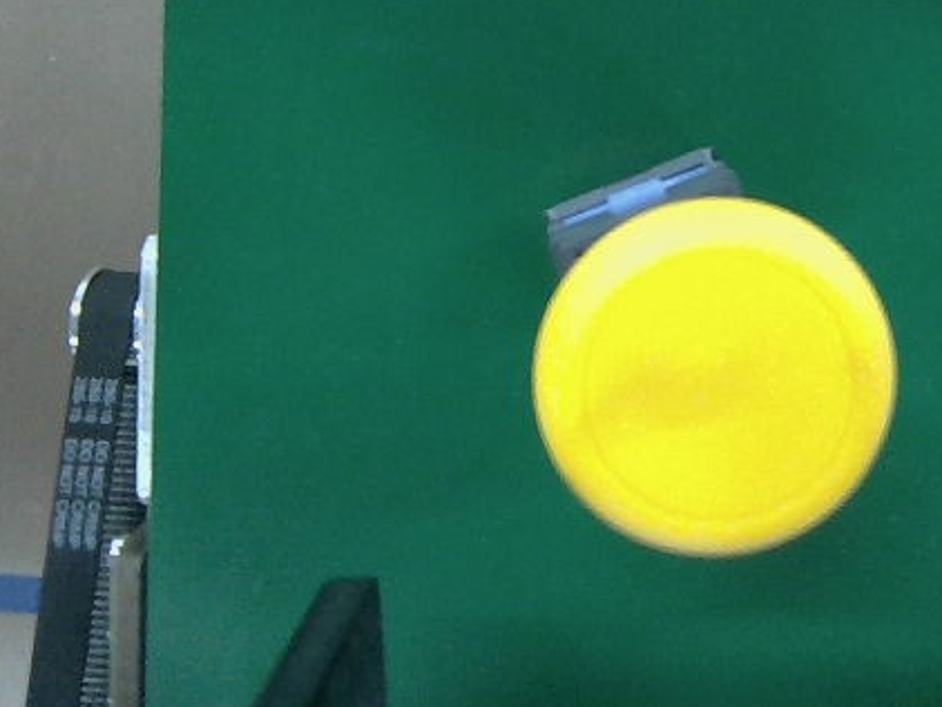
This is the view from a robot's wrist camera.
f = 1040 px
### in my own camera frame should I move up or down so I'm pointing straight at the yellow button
Up

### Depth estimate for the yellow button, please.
About 5 inches

